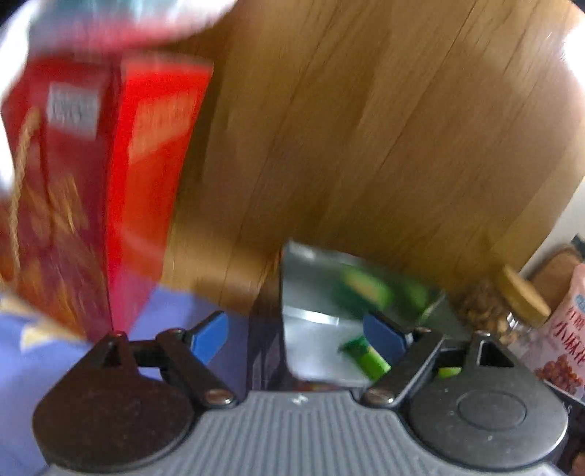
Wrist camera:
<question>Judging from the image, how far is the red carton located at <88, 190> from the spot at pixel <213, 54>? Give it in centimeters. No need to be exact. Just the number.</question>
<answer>15</answer>
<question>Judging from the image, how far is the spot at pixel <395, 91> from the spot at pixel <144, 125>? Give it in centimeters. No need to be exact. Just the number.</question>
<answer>18</answer>
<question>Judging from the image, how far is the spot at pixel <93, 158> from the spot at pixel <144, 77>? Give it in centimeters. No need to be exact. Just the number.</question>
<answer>4</answer>
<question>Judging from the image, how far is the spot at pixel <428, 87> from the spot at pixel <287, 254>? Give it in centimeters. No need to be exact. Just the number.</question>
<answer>18</answer>
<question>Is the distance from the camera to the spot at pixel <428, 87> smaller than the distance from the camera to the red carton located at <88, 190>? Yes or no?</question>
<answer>no</answer>
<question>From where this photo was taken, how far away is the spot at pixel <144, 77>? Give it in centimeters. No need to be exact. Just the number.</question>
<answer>8</answer>
